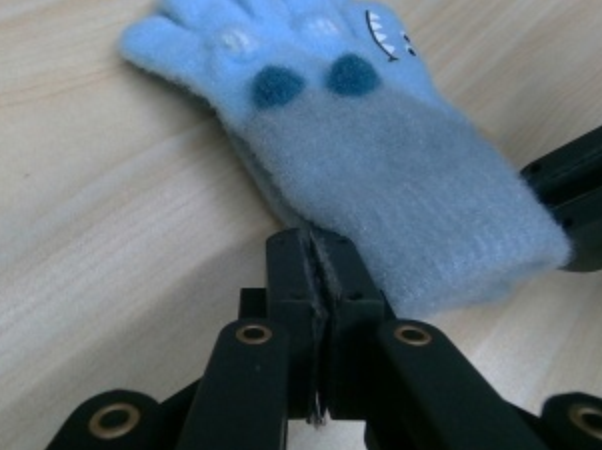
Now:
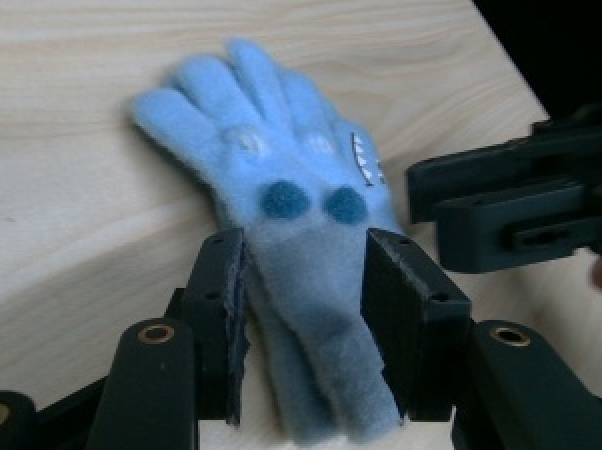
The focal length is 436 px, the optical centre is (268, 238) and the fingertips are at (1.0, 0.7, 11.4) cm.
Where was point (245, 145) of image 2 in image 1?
[227, 44]
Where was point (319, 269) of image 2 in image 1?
[331, 152]
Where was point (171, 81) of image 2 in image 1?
[155, 10]
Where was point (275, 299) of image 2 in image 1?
[284, 192]
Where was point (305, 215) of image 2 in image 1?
[298, 95]
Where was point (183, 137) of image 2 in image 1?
[167, 56]
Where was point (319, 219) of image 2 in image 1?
[318, 97]
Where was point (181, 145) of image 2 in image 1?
[166, 64]
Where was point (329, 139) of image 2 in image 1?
[334, 20]
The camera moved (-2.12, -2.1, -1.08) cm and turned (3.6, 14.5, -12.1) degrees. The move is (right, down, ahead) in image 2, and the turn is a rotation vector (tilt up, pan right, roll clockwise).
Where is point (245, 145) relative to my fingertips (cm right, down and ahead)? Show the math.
Match in image 1: (227, 44)
Lens distortion: small
With the camera's turn undone = (227, 44) rotated by (-3.6, -14.5, 12.1) degrees = (155, 52)
Disparity in y = 52 - 145 = -93 px
Pixels from centre = 52 - 238 = -186 px
Depth = (focal length · move down - pixels from centre · move ahead) / disparity = (436 · (-2.1) - (-186) · (-1.08)) / (-93) = (-915.6 - 200.88) / (-93) = -1116.48 / (-93) = 12.0 cm
Right of the camera = (x - centre x) · depth / focal length = (245 - 268) · 12.0 / 436 = -0.6 cm
Down from the camera = (y - centre y) · depth / focal length = (145 - 238) · 12.0 / 436 = -2.6 cm
From the fingertips = (right, down, depth) - fingertips = (-0.6, -2.6, 12.0) - (1.0, 0.7, 11.4) = (-1.6, -3.3, 0.6) cm
If I closed now, would that point be between the fingertips? no
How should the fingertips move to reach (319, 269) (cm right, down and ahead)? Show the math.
Match in image 1: (331, 152)
Lens distortion: small
With the camera's turn undone = (331, 152) rotated by (-3.6, -14.5, 12.1) degrees = (234, 184)
Disparity in x = 234 - 319 = -85 px
Pixels from centre = 234 - 268 = -34 px
Depth = (focal length · move right - pixels from centre · move ahead) / disparity = (436 · (-2.12) - (-34) · (-1.08)) / (-85) = (-924.32 - 36.72) / (-85) = -961.04 / (-85) = 11.3 cm
Right of the camera = (x - centre x) · depth / focal length = (319 - 268) · 11.3 / 436 = 1.3 cm
Down from the camera = (y - centre y) · depth / focal length = (269 - 238) · 11.3 / 436 = 0.8 cm
From the fingertips = (right, down, depth) - fingertips = (1.3, 0.8, 11.3) - (1.0, 0.7, 11.4) = (0.3, 0.1, -0.1) cm
If I closed now, would that point be between the fingertips? yes
